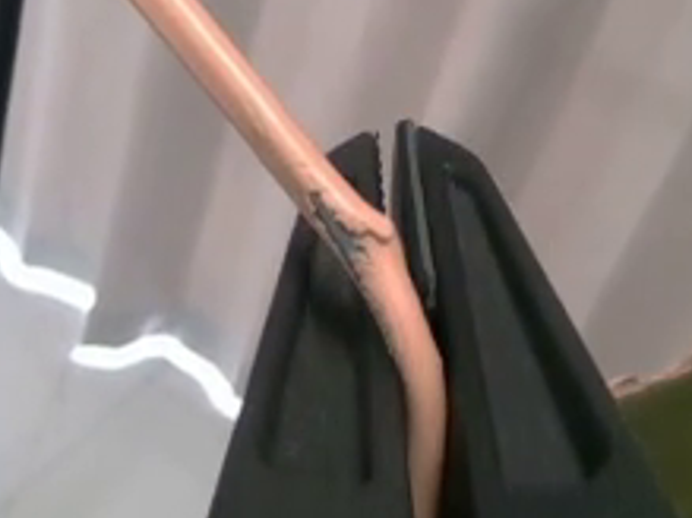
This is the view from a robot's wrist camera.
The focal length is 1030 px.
- distance from camera to the spot at pixel column 513, row 80: 115 centimeters
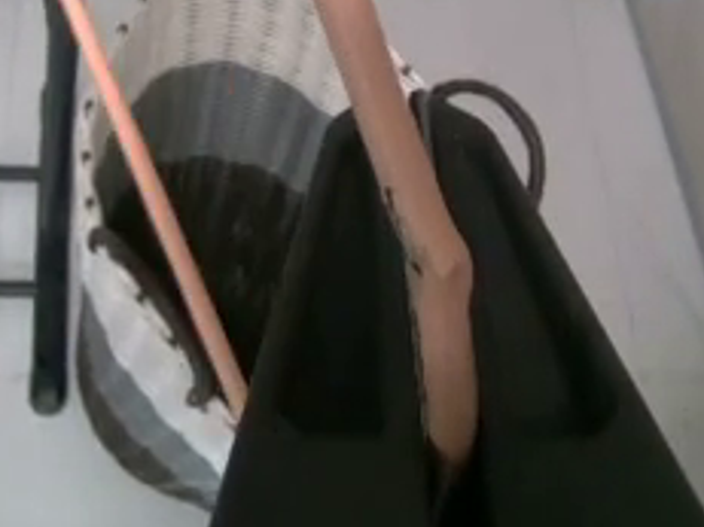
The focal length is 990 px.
- distance from camera to the spot at pixel column 202, row 400: 68 centimeters
